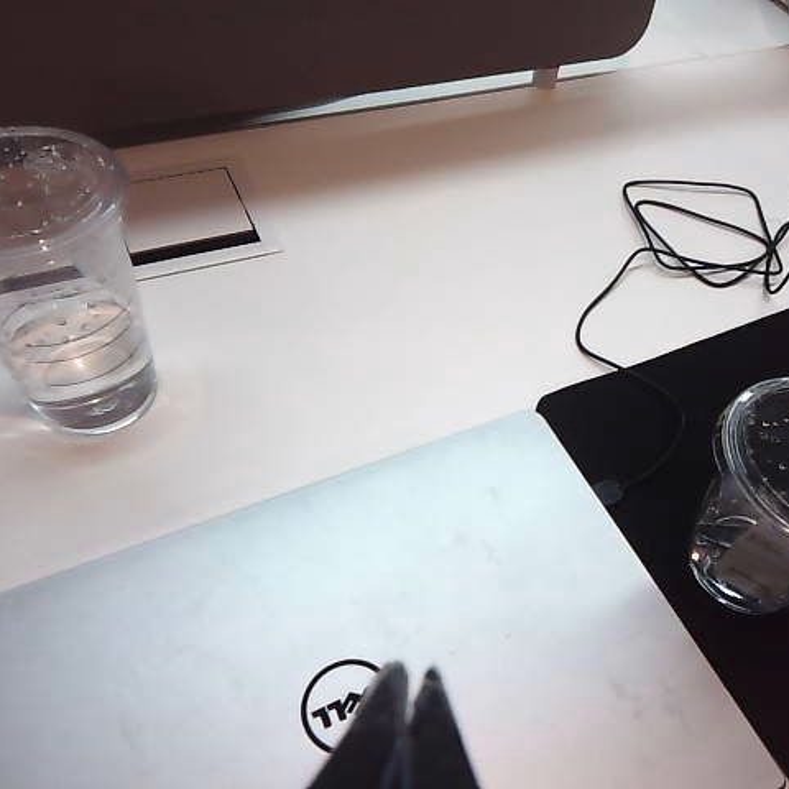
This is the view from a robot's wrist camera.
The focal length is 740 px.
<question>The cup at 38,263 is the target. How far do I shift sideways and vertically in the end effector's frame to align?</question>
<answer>Shift 0.185m left and 0.027m down.</answer>
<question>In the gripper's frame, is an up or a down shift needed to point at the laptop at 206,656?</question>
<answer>Shift down.</answer>
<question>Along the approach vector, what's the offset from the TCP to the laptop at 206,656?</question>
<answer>About 0.173m.</answer>
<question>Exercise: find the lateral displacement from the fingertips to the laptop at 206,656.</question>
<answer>I'd say 0.118m left.</answer>
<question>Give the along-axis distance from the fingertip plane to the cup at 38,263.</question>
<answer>0.243m.</answer>
